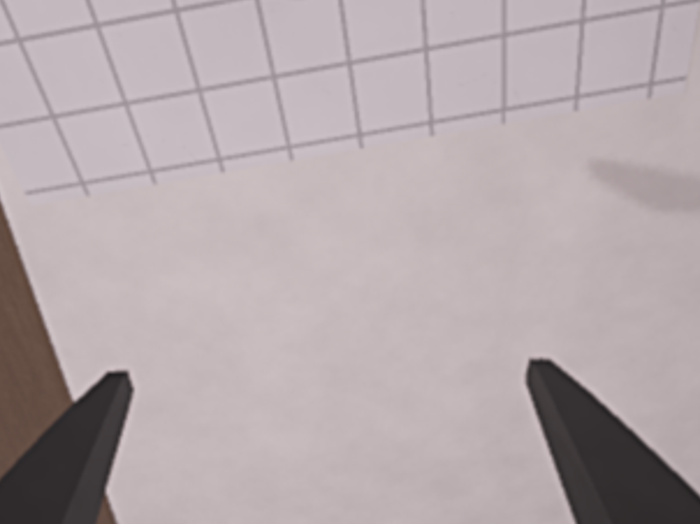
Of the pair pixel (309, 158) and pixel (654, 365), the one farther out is pixel (654, 365).
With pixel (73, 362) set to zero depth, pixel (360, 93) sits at -3.8 inches.
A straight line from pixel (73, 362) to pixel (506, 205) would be 13.0 inches long.
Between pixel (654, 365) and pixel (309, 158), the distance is 12.9 inches.
